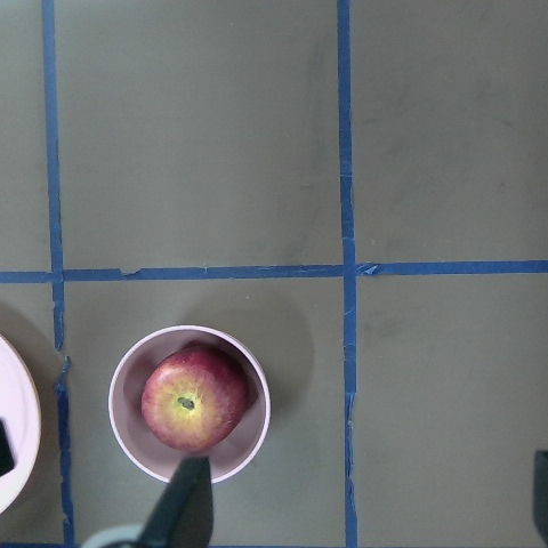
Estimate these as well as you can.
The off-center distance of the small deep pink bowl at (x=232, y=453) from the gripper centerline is nine centimetres to the left.
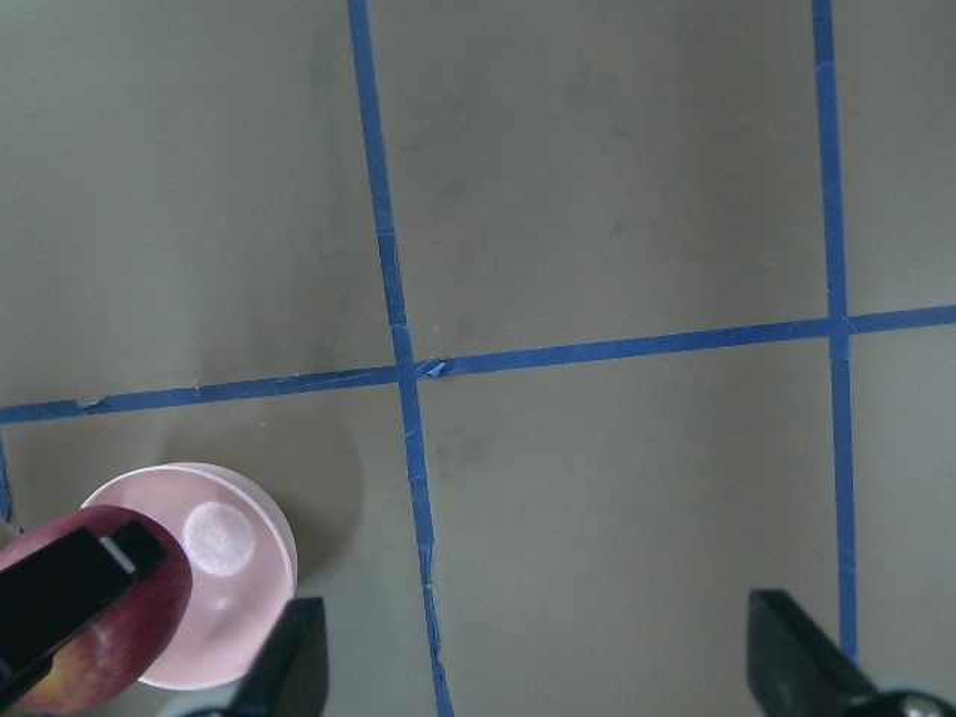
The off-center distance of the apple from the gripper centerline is fifteen centimetres to the left.
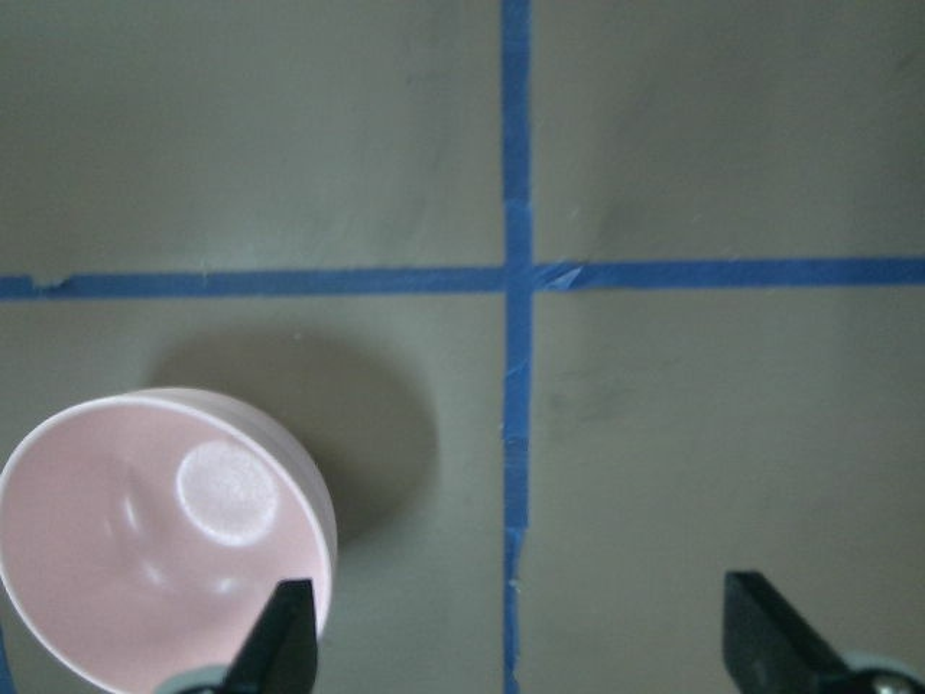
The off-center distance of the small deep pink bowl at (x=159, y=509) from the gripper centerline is fourteen centimetres to the left.
